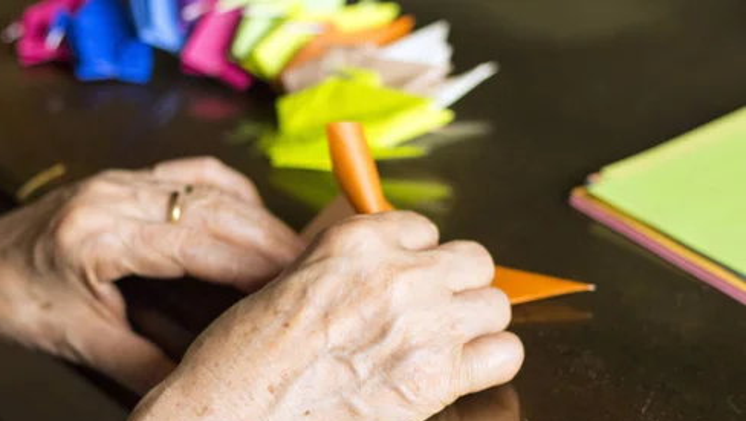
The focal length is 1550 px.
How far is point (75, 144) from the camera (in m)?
0.620
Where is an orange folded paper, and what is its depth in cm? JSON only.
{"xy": [376, 202], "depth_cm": 53.2}
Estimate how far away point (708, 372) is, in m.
0.497
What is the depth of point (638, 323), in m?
0.516
